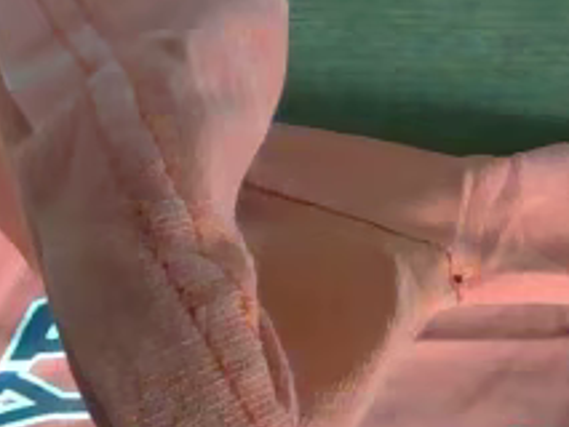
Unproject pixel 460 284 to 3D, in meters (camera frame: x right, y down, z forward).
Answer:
(0.054, 0.022, 0.274)

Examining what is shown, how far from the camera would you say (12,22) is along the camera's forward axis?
12.5 cm

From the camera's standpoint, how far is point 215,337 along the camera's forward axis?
3.70 inches

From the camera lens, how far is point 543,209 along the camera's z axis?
0.288 meters

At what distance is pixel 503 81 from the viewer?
285 mm

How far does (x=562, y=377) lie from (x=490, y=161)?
0.259ft

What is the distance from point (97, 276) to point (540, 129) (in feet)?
0.730

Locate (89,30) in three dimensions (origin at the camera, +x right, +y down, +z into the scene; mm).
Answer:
(-28, -26, 124)

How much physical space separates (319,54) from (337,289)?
69 millimetres

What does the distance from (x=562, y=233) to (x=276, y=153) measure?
0.106 metres

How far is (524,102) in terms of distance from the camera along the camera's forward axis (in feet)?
0.947

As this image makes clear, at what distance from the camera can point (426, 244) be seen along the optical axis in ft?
0.871

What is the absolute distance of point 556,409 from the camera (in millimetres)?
293

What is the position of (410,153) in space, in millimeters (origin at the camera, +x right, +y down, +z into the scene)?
(37, -18, 264)

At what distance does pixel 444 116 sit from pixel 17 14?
6.85 inches

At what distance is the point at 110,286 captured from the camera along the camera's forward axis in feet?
0.316

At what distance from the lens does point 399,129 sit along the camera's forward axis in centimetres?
26.8
